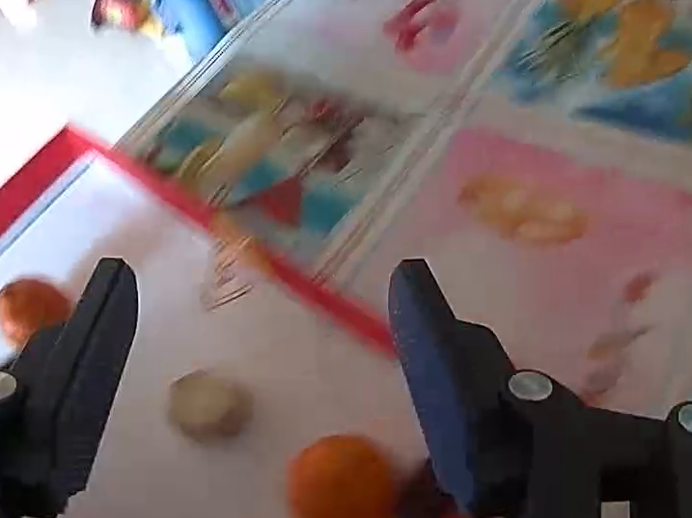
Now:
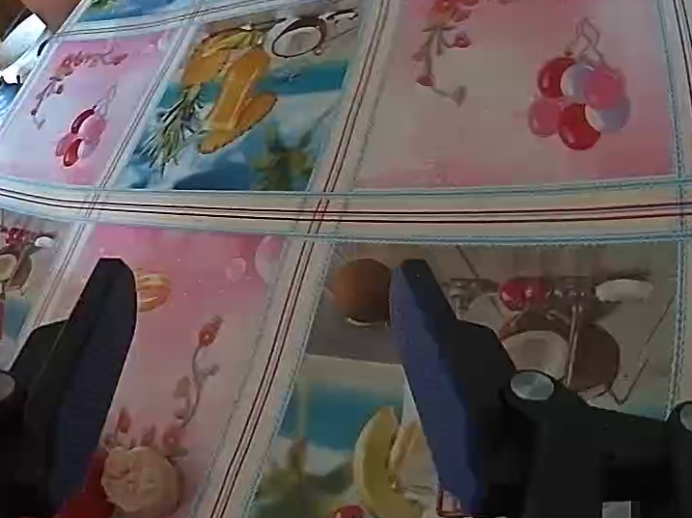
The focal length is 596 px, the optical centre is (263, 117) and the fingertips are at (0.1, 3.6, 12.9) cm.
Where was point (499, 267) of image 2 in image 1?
out of view
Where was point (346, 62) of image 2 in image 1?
out of view
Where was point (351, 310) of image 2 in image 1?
out of view
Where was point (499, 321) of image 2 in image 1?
out of view
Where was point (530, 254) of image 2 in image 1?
out of view
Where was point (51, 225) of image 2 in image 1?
[386, 111]
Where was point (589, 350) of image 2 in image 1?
out of view
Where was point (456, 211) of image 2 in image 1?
out of view
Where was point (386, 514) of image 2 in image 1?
out of view
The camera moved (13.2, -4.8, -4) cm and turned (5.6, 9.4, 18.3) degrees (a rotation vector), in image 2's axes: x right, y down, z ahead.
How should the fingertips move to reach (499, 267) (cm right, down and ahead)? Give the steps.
Match in image 1: out of view, so can't triangulate
Depth ≈ 17.3 cm
Right of the camera ≈ 7.4 cm
Down from the camera ≈ 4.7 cm
From the fingertips = (right, down, depth) - fingertips = (7.4, 4.7, 17.3) - (0.1, 3.6, 12.9) = (7.3, 1.1, 4.4) cm
Is that point where the fingertips would close? no
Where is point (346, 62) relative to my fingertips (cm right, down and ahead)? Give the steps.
Match in image 1: out of view, so can't triangulate
Depth ≈ 27.5 cm
Right of the camera = (x - centre x) * depth / focal length = (346 - 263) * 27.5 / 596 = 3.8 cm
Down from the camera = (y - centre y) * depth / focal length = (62 - 117) * 27.5 / 596 = -2.5 cm
From the fingertips = (right, down, depth) - fingertips = (3.8, -2.5, 27.5) - (0.1, 3.6, 12.9) = (3.7, -6.1, 14.6) cm
Is that point where the fingertips would close? no
